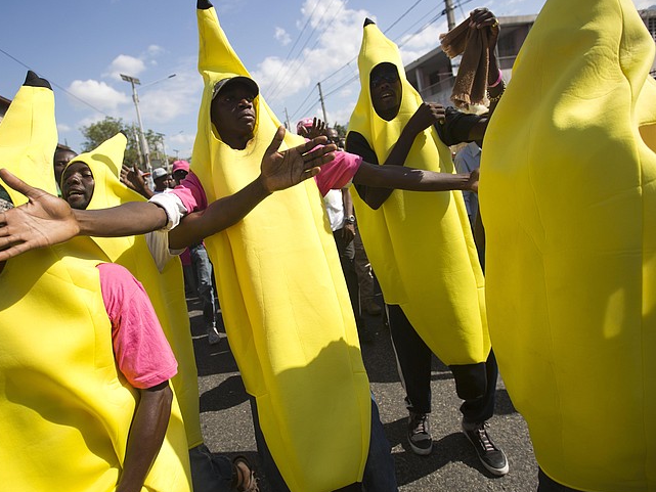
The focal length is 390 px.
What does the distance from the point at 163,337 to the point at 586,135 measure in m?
1.33

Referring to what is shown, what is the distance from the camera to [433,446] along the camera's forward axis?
2574 mm

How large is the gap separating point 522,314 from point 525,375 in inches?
7.5

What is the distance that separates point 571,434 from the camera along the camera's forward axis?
1.11 m

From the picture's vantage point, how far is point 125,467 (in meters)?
1.22

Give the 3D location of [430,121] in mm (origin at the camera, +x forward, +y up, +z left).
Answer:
(2154, 677, -548)

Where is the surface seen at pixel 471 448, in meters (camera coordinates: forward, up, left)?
(2.49, -1.23, -0.87)

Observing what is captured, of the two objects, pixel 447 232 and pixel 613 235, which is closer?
pixel 613 235

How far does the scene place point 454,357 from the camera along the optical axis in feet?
7.39

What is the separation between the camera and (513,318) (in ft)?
4.03

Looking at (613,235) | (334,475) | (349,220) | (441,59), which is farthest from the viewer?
(441,59)

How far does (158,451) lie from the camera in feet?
4.22

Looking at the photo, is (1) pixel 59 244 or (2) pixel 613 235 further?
(1) pixel 59 244

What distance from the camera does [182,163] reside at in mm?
5877

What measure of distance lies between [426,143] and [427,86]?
85.7 ft

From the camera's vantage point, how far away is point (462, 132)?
2.29 metres

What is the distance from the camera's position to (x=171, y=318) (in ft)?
6.83

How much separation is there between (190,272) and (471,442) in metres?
5.34

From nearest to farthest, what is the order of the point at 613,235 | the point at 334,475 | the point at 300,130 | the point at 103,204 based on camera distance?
the point at 613,235 → the point at 334,475 → the point at 103,204 → the point at 300,130

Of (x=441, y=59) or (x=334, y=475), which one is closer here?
(x=334, y=475)

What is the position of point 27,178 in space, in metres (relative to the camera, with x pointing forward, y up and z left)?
(1.20, 0.22, 0.96)

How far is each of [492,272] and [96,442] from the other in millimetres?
1352

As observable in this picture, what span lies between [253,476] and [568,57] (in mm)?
2413
